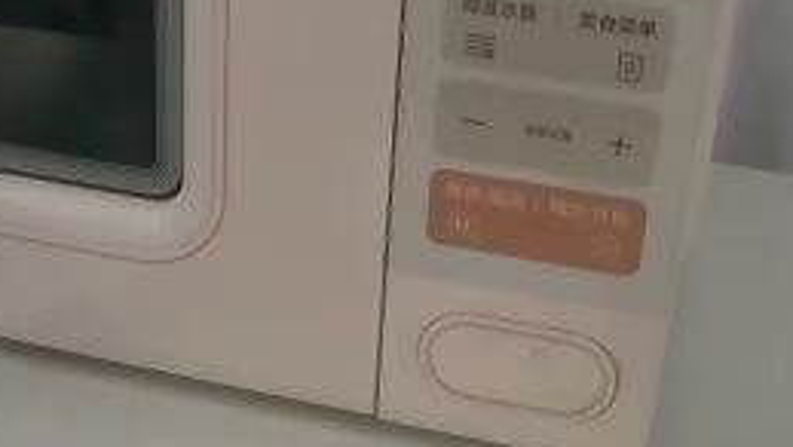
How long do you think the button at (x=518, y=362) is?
The real-world length of the button at (x=518, y=362) comes to approximately 5.8 centimetres.

